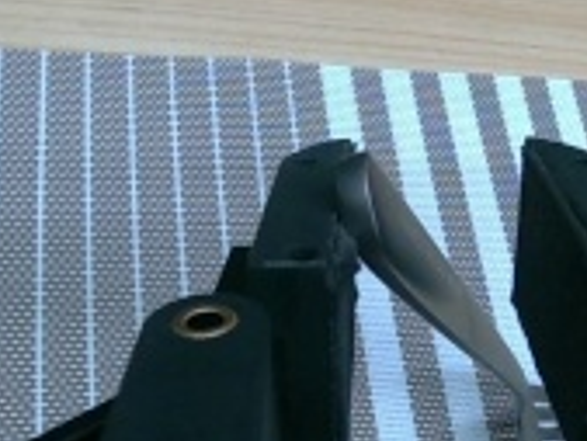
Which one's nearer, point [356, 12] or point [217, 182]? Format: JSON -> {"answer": "point [217, 182]"}
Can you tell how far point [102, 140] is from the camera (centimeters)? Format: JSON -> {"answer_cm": 23.7}
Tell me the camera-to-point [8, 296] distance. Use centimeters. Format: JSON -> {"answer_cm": 21.2}
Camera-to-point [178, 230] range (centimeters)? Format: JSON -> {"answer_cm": 22.8}
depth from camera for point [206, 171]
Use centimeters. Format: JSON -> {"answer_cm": 23.9}
